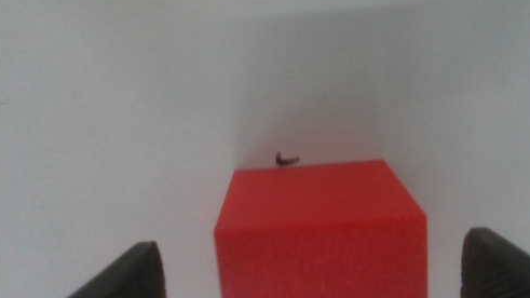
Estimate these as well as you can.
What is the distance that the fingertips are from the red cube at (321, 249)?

~0.9 centimeters.

